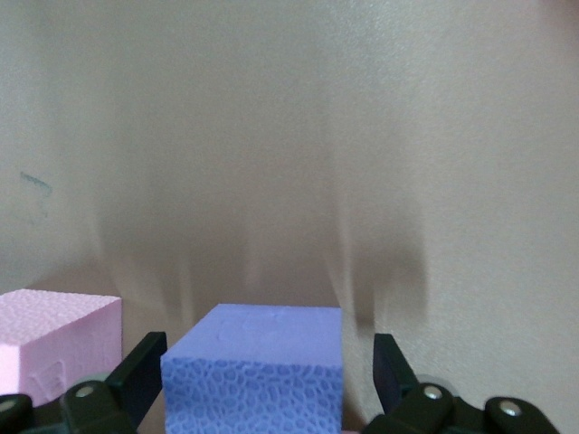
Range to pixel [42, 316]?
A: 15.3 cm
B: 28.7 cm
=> A
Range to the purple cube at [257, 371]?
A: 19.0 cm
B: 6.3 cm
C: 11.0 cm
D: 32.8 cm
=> C
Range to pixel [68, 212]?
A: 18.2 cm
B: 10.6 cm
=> A
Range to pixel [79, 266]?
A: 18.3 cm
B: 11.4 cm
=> A
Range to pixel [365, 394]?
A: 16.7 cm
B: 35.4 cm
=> A
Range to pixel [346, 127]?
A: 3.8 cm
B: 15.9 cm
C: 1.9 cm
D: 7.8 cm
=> B
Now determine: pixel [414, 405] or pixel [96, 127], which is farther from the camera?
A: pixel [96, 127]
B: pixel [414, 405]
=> A
